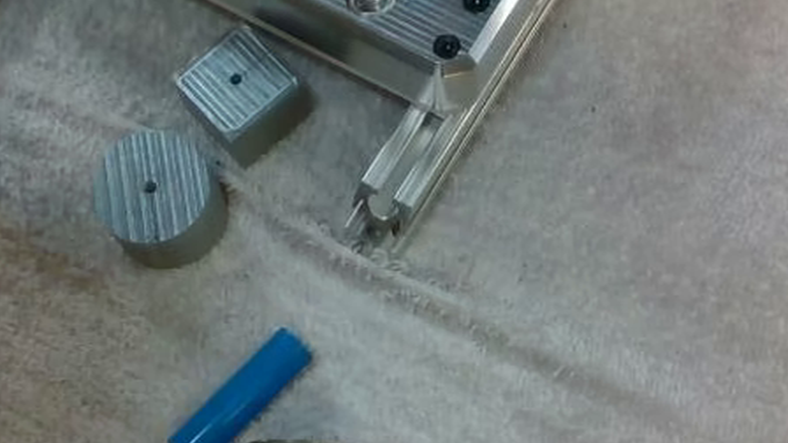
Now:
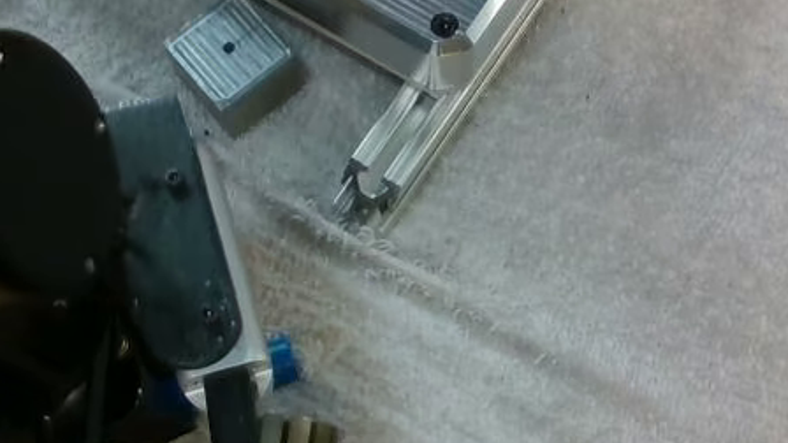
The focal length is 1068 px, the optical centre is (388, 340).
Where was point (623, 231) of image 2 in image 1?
[636, 240]
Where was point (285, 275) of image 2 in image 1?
[301, 299]
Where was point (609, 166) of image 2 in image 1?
[618, 176]
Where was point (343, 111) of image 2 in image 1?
[352, 136]
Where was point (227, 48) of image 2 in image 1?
[234, 80]
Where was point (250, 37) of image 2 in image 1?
[257, 68]
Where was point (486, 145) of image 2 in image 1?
[494, 161]
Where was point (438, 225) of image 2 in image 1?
[451, 244]
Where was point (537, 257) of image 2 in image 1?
[551, 270]
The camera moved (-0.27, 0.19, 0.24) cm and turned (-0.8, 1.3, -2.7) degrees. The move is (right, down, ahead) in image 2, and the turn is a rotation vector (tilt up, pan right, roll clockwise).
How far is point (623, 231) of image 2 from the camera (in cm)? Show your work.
Match in image 1: (636, 240)
Lens distortion: small
With the camera's turn undone = (636, 240) rotated by (0.8, -1.3, 2.7) degrees = (616, 237)
Disparity in x = 616 − 623 = -7 px, too small to triangulate
Depth ≈ 43.8 cm
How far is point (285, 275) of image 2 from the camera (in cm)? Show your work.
Match in image 1: (301, 299)
Lens distortion: small
With the camera's turn undone = (301, 299) rotated by (0.8, -1.3, 2.7) degrees = (279, 279)
Disparity in x = 279 − 285 = -6 px, too small to triangulate
Depth ≈ 43.9 cm
